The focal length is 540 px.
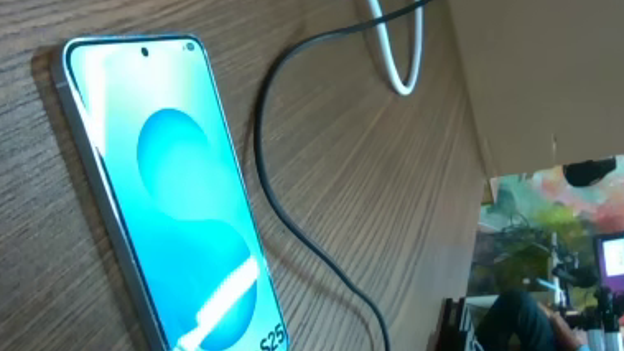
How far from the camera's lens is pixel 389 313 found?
38.3cm

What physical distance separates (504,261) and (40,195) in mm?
2277

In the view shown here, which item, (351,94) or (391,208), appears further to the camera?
(391,208)

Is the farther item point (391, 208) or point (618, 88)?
point (618, 88)

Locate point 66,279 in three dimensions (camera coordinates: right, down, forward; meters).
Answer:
(-0.072, 0.031, 0.158)

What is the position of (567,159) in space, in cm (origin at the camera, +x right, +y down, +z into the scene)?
(40.1, -2.6, 82.4)

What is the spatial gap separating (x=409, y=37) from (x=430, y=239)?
201 millimetres

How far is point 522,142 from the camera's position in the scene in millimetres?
835

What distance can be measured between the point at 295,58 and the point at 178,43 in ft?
0.380

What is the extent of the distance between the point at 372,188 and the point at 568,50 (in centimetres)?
52.1

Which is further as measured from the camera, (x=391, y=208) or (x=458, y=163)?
(x=458, y=163)

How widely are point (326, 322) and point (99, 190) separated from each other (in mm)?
166

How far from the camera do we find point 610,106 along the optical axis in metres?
0.771

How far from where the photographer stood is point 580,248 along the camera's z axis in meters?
2.271

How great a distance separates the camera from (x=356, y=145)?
379 millimetres

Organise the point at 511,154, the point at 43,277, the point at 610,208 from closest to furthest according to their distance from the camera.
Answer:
the point at 43,277 < the point at 511,154 < the point at 610,208

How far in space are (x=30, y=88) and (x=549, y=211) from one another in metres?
2.502

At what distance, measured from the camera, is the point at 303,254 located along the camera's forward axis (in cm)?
28.5

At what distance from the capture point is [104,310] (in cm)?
16.7

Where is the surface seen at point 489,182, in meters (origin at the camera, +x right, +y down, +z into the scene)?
(0.301, 0.012, 0.890)

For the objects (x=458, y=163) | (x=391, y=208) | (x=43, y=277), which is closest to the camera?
(x=43, y=277)

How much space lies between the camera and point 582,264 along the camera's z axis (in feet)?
7.354

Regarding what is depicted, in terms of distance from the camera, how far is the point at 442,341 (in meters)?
0.475
